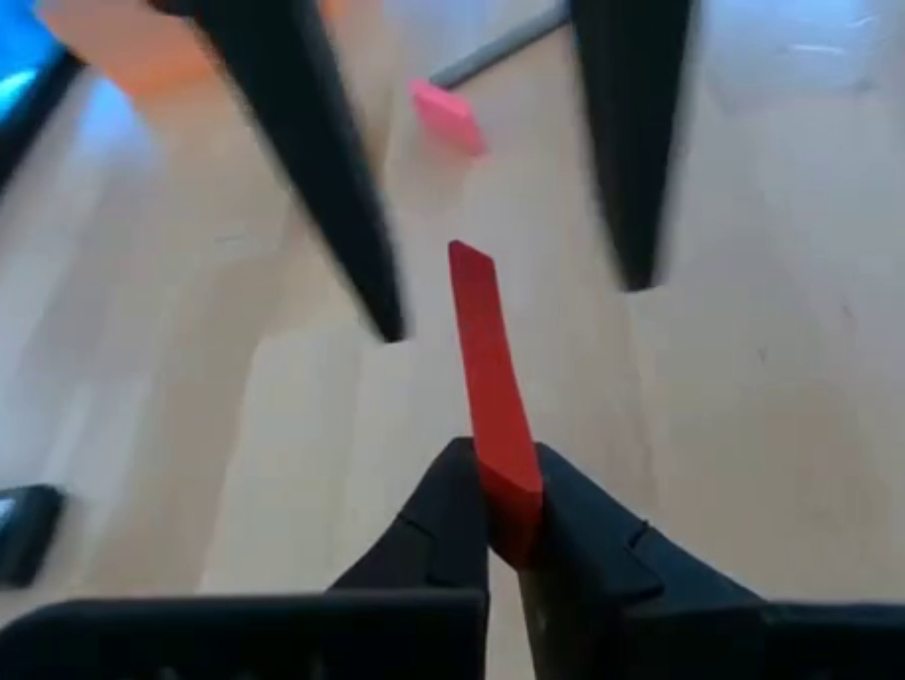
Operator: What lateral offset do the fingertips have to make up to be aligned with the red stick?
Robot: left: 0.5cm
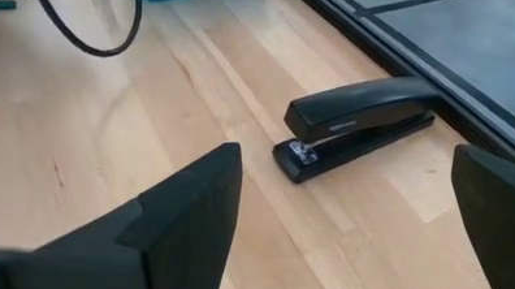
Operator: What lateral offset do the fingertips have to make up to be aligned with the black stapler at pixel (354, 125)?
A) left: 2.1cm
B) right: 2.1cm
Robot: B
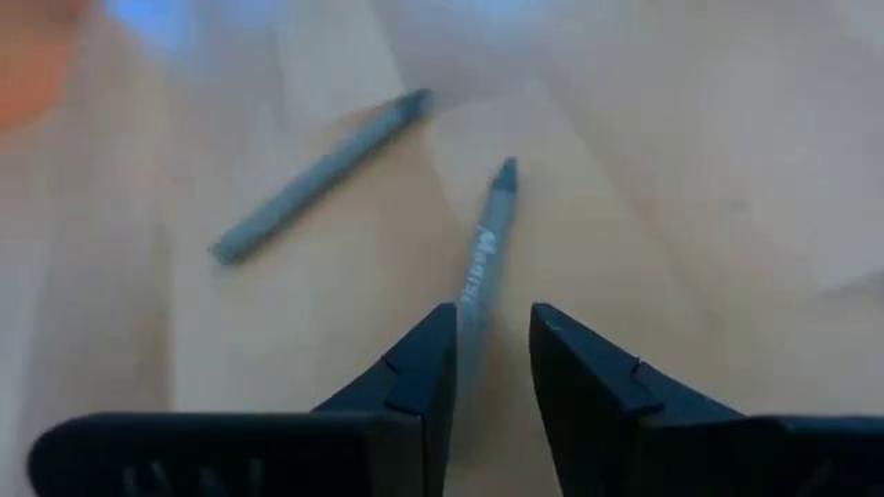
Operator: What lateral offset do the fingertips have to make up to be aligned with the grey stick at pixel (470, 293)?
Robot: left: 0.4cm
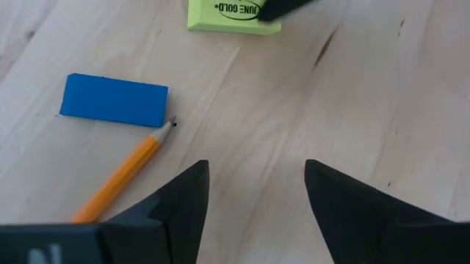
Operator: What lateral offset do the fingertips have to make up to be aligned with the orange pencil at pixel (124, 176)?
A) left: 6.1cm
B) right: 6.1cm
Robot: A
